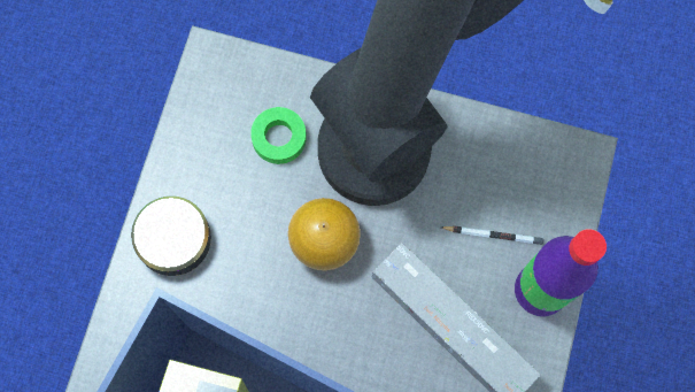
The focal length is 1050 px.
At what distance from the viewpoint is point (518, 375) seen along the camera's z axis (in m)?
1.12

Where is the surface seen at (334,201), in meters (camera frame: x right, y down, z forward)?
(-0.014, 0.006, 1.141)

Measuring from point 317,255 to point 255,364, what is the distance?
14.1cm

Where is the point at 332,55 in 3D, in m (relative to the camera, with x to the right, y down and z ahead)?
(-0.032, -0.301, 2.263)

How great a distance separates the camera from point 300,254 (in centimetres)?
113.0

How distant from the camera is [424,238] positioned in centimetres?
119.0

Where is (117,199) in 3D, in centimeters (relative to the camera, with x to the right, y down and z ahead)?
(-47.5, 0.7, 217.5)

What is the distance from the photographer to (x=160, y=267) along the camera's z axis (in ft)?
3.75

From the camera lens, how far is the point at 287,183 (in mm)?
1205

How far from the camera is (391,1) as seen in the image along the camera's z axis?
33.22 inches

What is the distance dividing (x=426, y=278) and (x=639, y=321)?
43.80 inches

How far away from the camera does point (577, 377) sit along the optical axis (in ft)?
6.87

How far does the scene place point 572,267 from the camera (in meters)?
0.99

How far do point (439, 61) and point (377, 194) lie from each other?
0.28 metres

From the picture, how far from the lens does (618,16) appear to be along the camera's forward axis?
7.526ft
